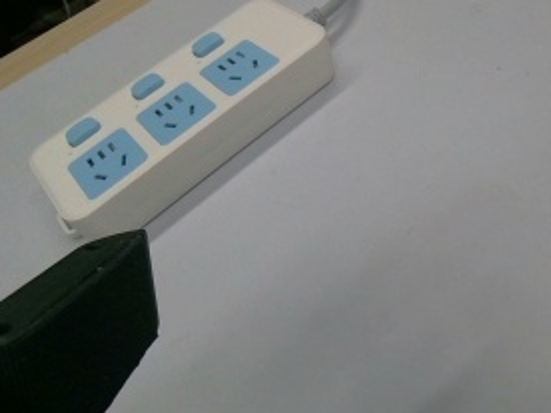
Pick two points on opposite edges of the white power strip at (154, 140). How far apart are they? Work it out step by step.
Actual span ≈ 16.3 cm
Endpoints: (57, 209), (318, 25)
Span in the image = √((318 - 57)² + (209 - 25)²) = 319 px
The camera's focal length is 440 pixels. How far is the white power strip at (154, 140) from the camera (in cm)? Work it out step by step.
Depth = focal length · actual span / span in the image = 440 · 16.3 / 319 = 22.5 cm
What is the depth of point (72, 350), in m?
0.07
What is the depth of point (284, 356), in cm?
17.7
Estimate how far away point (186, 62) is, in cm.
24.4
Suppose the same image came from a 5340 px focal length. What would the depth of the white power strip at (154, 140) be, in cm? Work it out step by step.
Depth = focal length · actual span / span in the image = 5340 · 16.3 / 319 = 272.9 cm
